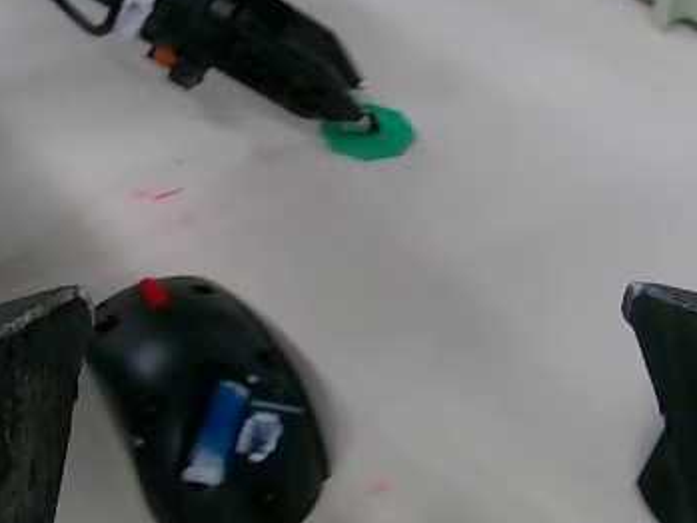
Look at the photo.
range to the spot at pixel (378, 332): 29.2 cm.
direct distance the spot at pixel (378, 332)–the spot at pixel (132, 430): 10.1 cm.
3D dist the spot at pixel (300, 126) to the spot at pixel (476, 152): 8.9 cm.
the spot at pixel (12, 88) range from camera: 41.1 cm.
